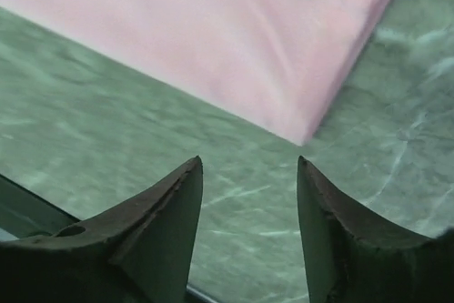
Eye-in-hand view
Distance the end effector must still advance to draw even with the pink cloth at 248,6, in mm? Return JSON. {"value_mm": 73}
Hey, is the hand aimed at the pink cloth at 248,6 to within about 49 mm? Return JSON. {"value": true}
